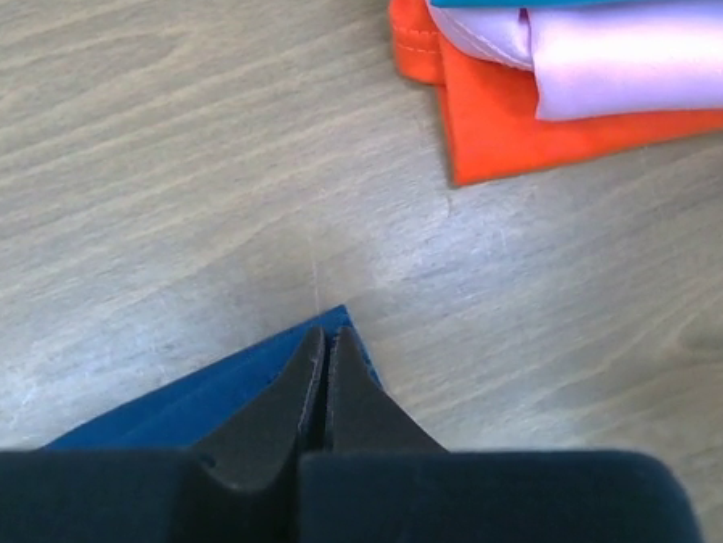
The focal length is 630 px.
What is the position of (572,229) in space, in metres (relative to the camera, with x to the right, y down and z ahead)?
(0.074, -0.015, 0.223)

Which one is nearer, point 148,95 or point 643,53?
point 643,53

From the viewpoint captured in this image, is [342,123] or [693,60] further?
[342,123]

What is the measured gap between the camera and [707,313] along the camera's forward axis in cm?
22.5

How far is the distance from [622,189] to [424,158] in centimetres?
7.2

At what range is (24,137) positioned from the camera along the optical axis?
0.216 m

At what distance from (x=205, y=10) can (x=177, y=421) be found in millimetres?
143

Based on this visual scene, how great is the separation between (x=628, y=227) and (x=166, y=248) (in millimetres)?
162

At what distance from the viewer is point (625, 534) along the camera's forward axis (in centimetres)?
3.1

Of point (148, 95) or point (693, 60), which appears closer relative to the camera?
point (693, 60)

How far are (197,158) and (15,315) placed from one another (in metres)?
0.082

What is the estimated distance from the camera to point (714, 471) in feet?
0.734

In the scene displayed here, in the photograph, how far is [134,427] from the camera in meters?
0.215

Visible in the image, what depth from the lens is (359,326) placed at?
220mm

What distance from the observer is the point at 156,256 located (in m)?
0.217

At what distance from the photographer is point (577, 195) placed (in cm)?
22.4

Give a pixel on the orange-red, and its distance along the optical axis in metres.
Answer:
[512,136], 0.206 metres

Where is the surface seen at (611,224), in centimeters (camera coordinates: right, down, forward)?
(8.8, -1.7, 22.4)
